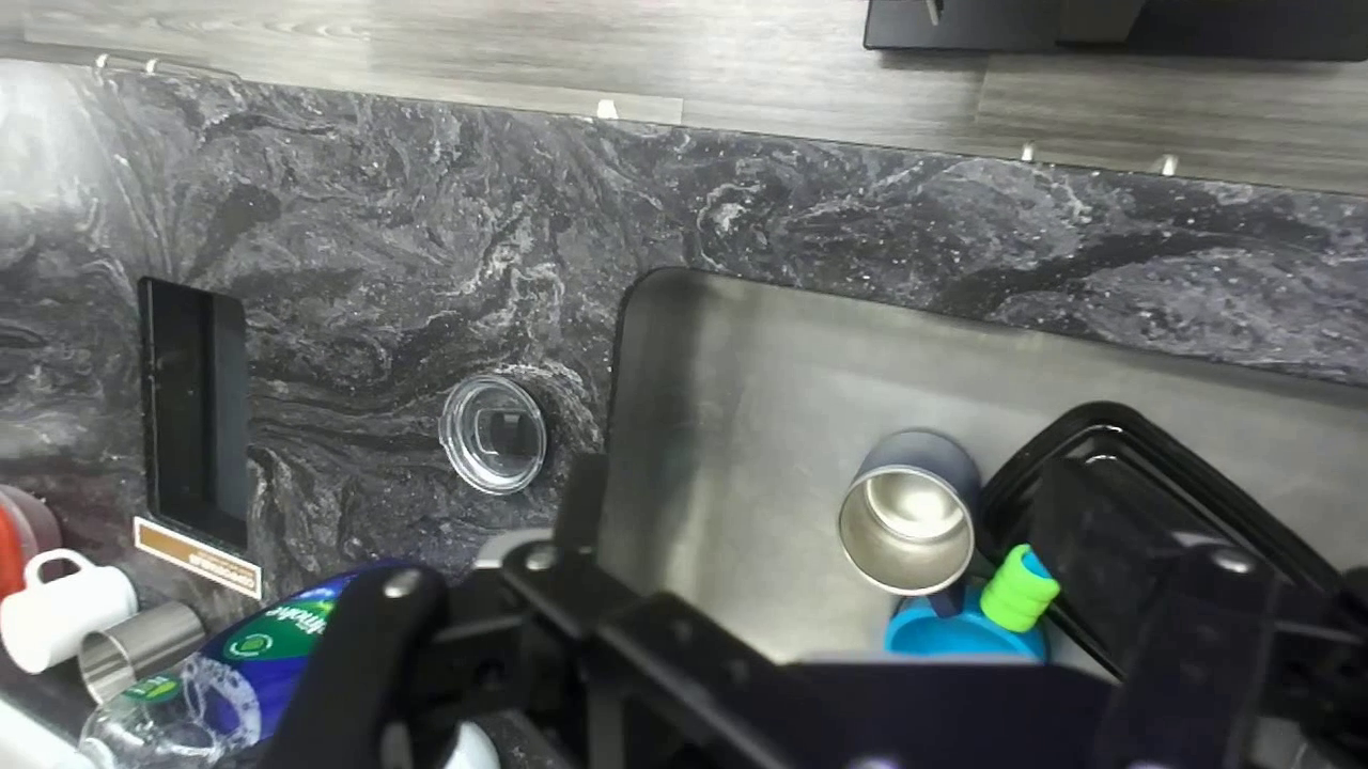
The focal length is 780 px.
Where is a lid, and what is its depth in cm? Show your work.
Position in the image: (492, 430)
Opposite edges: (452, 392), (535, 475)
Apparent size = √((535 - 452)² + (475 - 392)²) = 117 px
Actual size ≈ 9.3 cm
Depth = focal length · actual size / apparent size = 780 · 9.3 / 117 = 62.0 cm
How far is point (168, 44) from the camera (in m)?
1.86
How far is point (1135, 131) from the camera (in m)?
1.04
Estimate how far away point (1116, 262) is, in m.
0.39
